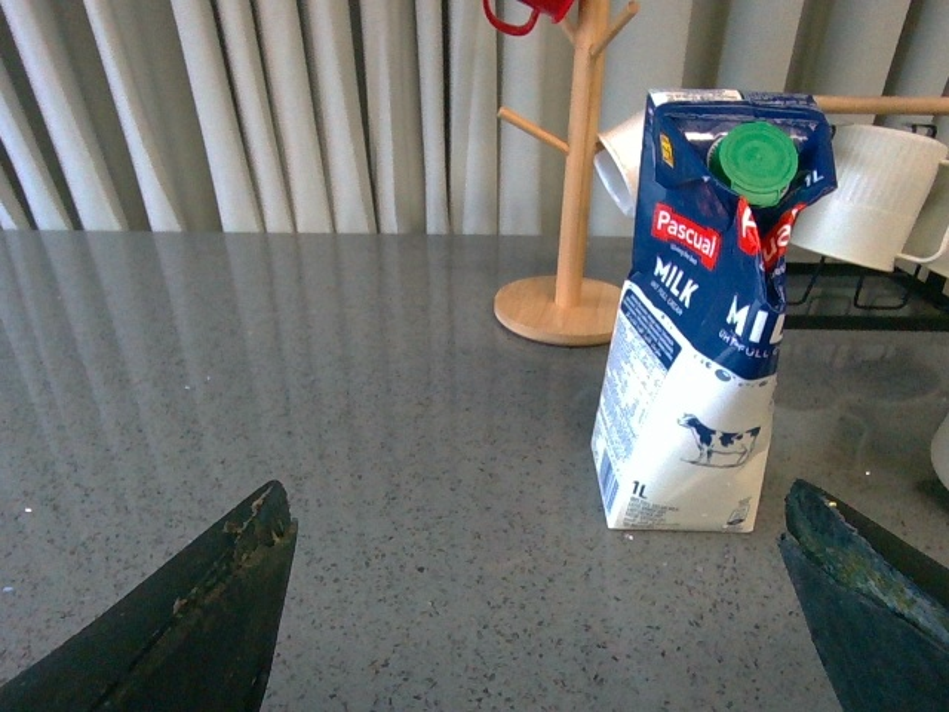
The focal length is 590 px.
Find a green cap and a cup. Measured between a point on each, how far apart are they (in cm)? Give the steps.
Green cap: pixel (756, 159), depth ≈ 22.3 cm
Cup: pixel (887, 166), depth ≈ 43.1 cm
Gap in the image plane ≈ 20.8 cm
Depth gap = 43.1 - 22.3 = 20.8 cm
Straight-line distance = sqrt(gap in the image plane^2 + depth gap^2) = sqrt(20.8^2 + 20.8^2) = 29.4 cm
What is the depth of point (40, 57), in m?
0.623
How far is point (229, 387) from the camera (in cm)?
41.8
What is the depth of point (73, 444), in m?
0.358
